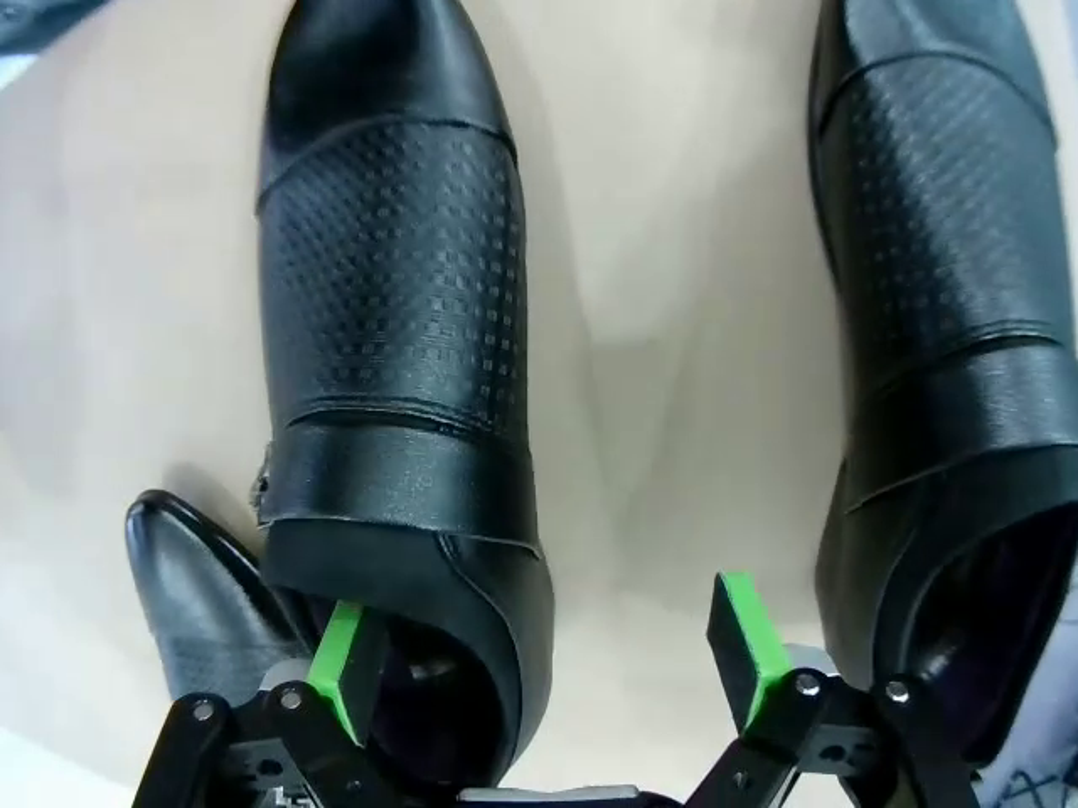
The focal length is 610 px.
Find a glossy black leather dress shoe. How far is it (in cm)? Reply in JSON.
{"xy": [398, 505], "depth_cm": 13.0}
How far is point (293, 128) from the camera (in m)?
0.156
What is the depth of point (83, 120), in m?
0.188
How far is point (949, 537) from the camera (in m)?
0.109
